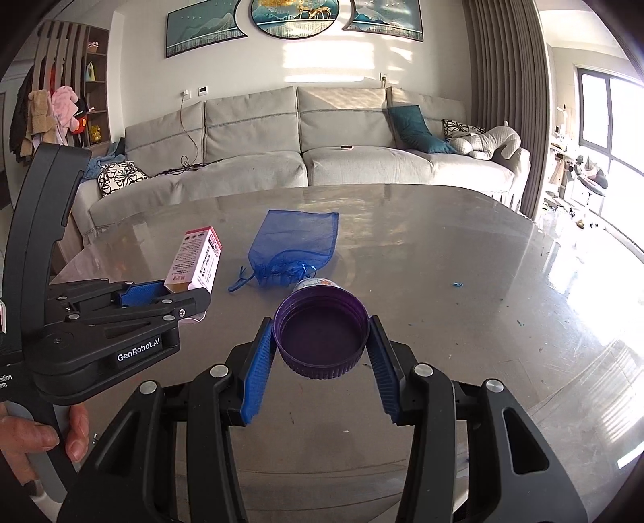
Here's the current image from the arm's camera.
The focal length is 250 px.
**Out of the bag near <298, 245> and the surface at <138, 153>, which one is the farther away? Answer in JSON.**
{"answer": "surface at <138, 153>"}

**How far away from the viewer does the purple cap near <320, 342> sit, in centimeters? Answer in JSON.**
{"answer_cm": 12.0}

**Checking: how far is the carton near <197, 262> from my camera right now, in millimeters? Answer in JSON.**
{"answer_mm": 173}

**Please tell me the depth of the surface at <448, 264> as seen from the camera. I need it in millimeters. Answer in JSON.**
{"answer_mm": 339}

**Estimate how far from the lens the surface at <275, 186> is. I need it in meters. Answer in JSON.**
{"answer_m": 1.230}

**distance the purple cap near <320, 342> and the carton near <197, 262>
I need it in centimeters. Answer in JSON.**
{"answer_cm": 11.5}

